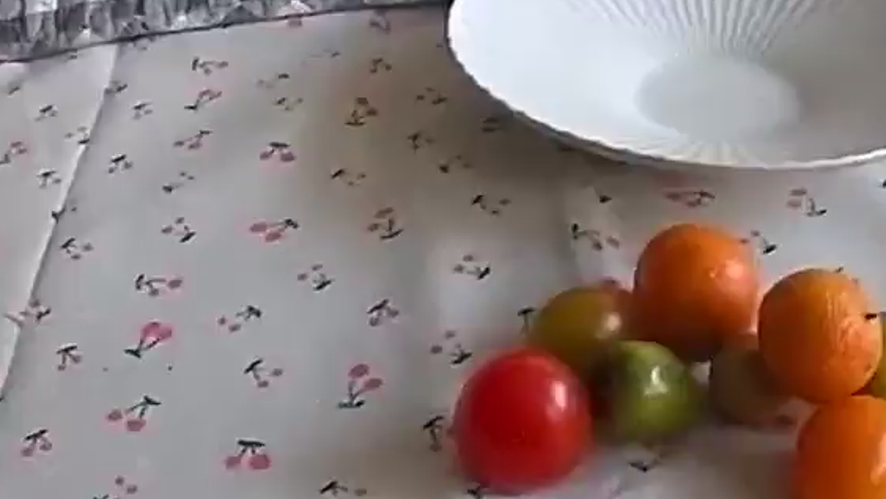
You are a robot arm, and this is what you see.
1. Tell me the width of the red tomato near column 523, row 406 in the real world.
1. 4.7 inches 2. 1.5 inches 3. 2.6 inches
2.
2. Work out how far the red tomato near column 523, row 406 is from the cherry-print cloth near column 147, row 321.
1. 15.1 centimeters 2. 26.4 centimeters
1.
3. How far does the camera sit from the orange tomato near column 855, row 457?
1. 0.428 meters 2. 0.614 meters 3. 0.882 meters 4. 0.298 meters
4.
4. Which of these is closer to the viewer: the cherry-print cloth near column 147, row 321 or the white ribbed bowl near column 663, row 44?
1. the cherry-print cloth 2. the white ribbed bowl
1.
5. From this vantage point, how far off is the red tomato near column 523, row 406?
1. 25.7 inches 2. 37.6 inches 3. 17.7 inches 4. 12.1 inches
4.
